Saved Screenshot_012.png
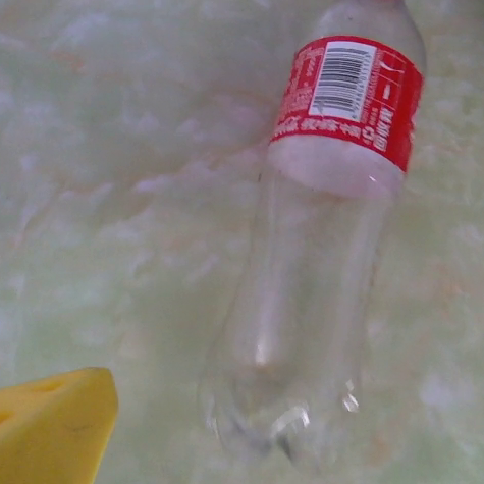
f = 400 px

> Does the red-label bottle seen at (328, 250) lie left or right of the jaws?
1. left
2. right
2. right
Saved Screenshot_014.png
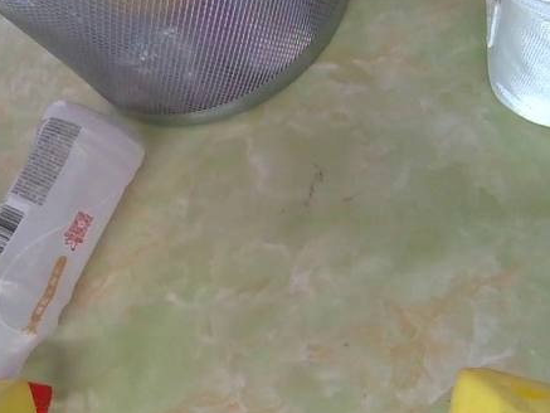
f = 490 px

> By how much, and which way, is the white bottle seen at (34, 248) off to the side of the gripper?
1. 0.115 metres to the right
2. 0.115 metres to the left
2. 0.115 metres to the left
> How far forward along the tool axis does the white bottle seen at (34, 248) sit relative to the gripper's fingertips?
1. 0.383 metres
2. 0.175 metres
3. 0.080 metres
2. 0.175 metres
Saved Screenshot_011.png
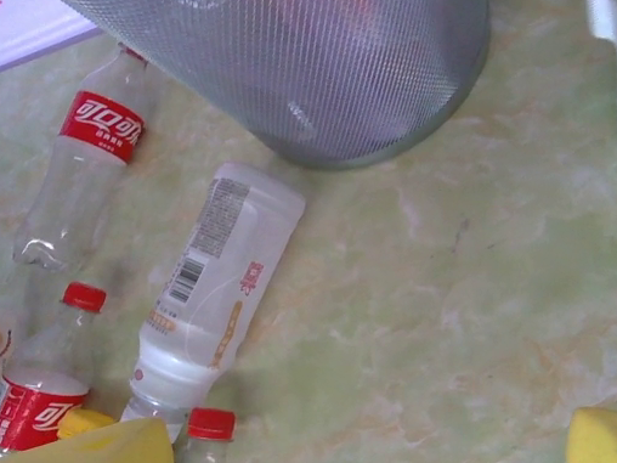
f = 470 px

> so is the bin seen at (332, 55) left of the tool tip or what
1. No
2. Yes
2. Yes
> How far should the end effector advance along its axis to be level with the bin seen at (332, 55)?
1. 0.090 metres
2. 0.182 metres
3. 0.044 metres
2. 0.182 metres
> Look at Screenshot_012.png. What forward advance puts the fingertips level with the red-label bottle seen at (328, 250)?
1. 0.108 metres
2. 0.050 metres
1. 0.108 metres
